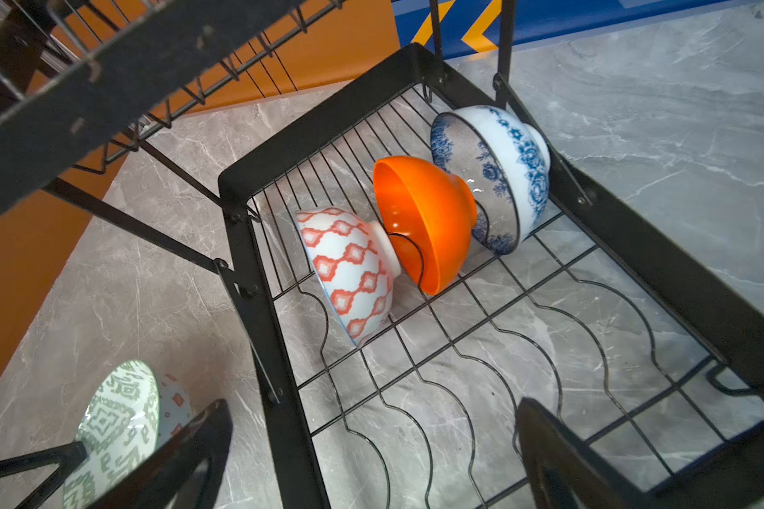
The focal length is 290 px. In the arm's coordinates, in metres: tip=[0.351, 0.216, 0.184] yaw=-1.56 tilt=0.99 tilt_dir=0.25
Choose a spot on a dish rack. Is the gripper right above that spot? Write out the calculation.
Dish rack: at (404, 416)
Going straight down, the gripper lands at: (438, 410)
Offset right in the picture ≈ -0.029 m
Offset up in the picture ≈ -0.005 m
Picture right, in the arm's axes = (cos(yaw), sin(yaw)) = (cos(-1.56), sin(-1.56)) = (0.011, -1.000)
Picture up, in the arm's axes = (-sin(yaw), cos(yaw)) = (1.000, 0.011)
Move = offset right × picture right + offset up × picture up = -0.029 × (0.011, -1.000) + (-0.005) × (1.000, 0.011) = (-0.005, 0.029) m
Target = tip + move = (0.351, 0.216) + (-0.005, 0.029) = (0.346, 0.245) m
Distance to move = √((-0.005)² + 0.029²) = 0.029 m
Lined up (within 0.02 m)? 0.029 ≥ 0.02, so no
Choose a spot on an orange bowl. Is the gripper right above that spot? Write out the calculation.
Orange bowl: at (427, 204)
Going straight down, the gripper lands at: (438, 410)
Offset right in the picture ≈ 0.019 m (measured parallel to the ground, though from here the point appears left of the landing spot)
Offset up in the picture ≈ 0.113 m
Picture right, in the arm's axes = (cos(yaw), sin(yaw)) = (cos(-1.56), sin(-1.56)) = (0.011, -1.000)
Picture up, in the arm's axes = (-sin(yaw), cos(yaw)) = (1.000, 0.011)
Move = offset right × picture right + offset up × picture up = 0.019 × (0.011, -1.000) + 0.113 × (1.000, 0.011) = (0.113, -0.018) m
Target = tip + move = (0.351, 0.216) + (0.113, -0.018) = (0.464, 0.198) m
Distance to move = √(0.113² + (-0.018)²) = 0.114 m
Lined up (within 0.02 m)? 0.114 ≥ 0.02, so no
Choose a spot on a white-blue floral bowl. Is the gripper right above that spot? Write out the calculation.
White-blue floral bowl: at (487, 147)
Going straight down, the gripper lands at: (438, 410)
Offset right in the picture ≈ 0.062 m
Offset up in the picture ≈ 0.139 m
Picture right, in the arm's axes = (cos(yaw), sin(yaw)) = (cos(-1.56), sin(-1.56)) = (0.011, -1.000)
Picture up, in the arm's axes = (-sin(yaw), cos(yaw)) = (1.000, 0.011)
Move = offset right × picture right + offset up × picture up = 0.062 × (0.011, -1.000) + 0.139 × (1.000, 0.011) = (0.140, -0.060) m
Target = tip + move = (0.351, 0.216) + (0.140, -0.060) = (0.491, 0.156) m
Distance to move = √(0.140² + (-0.060)²) = 0.152 m
Lined up (within 0.02 m)? 0.152 ≥ 0.02, so no
